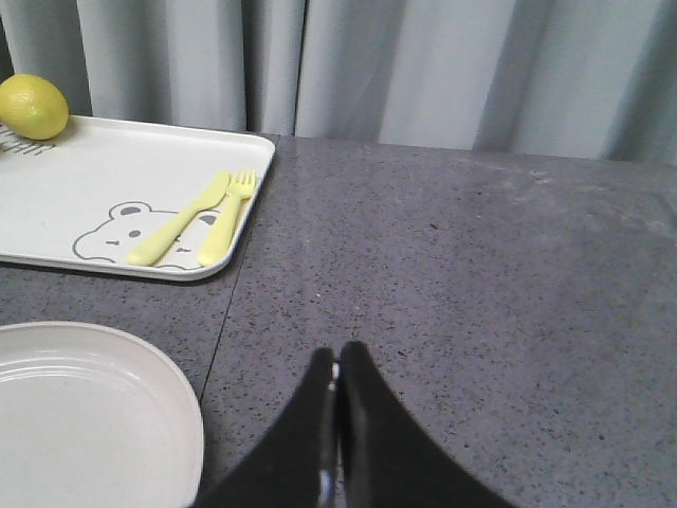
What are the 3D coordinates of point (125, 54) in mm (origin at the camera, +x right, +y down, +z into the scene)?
(-247, -221, 619)

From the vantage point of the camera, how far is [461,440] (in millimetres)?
301

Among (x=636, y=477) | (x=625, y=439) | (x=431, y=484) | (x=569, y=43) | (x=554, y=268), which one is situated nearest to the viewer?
(x=431, y=484)

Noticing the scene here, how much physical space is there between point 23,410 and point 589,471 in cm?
31.6

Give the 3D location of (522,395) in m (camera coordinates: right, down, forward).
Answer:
(0.118, 0.097, 0.333)

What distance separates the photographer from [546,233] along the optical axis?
50.4cm

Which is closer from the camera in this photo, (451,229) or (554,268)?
(554,268)

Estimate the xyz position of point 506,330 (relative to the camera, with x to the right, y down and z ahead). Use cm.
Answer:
(12.5, 6.5, 38.2)

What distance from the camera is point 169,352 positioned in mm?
339

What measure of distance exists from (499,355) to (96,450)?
25.5 centimetres

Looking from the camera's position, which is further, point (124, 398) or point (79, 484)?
point (124, 398)

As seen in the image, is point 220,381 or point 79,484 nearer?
point 79,484

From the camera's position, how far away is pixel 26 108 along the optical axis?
21.07 inches

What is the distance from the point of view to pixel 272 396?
316 millimetres

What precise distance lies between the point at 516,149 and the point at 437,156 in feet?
0.427

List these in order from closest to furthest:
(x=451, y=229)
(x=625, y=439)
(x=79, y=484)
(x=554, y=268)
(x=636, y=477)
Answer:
(x=79, y=484), (x=636, y=477), (x=625, y=439), (x=554, y=268), (x=451, y=229)

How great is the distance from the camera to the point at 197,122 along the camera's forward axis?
0.661 meters

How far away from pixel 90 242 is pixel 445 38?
44.1 centimetres

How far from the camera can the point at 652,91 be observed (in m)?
0.641

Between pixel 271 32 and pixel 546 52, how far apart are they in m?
0.326

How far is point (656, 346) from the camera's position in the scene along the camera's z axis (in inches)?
15.07

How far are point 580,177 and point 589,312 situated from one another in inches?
10.38

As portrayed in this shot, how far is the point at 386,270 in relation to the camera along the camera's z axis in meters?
0.432
